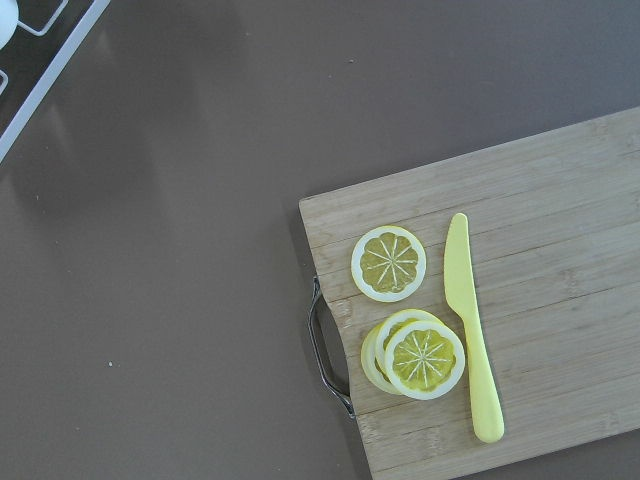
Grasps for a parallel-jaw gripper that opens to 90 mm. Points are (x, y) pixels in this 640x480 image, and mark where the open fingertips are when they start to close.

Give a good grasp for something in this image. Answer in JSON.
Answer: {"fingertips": [[366, 395], [455, 316]]}

